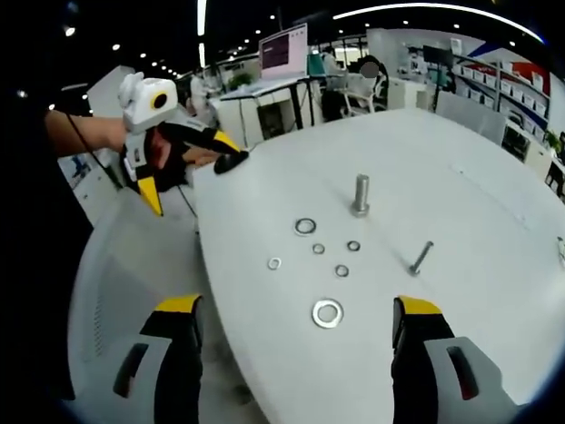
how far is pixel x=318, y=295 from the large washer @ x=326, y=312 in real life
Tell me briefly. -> It comes to 0.9 in.
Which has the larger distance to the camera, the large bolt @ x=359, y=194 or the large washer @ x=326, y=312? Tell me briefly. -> The large bolt is the farther one.
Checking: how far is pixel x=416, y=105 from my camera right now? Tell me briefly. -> The depth is 94.9 in.
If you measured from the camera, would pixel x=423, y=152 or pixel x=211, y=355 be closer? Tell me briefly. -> Closer: pixel x=211, y=355
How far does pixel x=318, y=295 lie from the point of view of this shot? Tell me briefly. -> That's 8.0 in.
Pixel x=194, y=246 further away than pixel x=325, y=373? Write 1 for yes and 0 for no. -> 1
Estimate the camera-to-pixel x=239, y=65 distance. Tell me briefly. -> Looks like 119.4 in.
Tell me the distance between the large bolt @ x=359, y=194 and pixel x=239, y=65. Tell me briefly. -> Roughly 164.6 in.
